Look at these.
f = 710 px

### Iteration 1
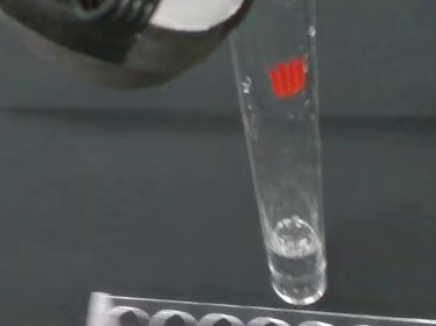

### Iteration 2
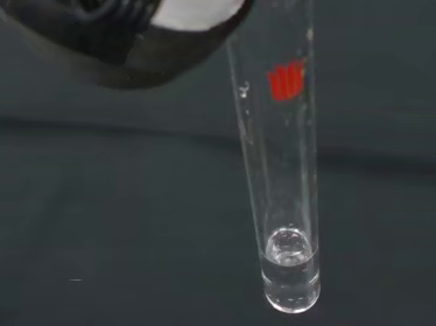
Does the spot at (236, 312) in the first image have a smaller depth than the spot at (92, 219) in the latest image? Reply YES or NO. YES.
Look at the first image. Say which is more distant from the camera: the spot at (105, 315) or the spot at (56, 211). The spot at (56, 211).
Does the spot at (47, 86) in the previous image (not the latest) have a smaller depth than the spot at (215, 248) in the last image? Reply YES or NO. NO.
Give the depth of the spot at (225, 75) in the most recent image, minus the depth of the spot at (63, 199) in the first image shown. 3.7in.
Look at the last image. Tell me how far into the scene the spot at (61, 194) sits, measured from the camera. ~20.4in.
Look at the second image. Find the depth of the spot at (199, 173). ~20.6in.
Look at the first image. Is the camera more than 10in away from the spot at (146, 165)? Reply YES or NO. YES.
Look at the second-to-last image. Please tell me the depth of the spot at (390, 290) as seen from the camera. ~17.7in.
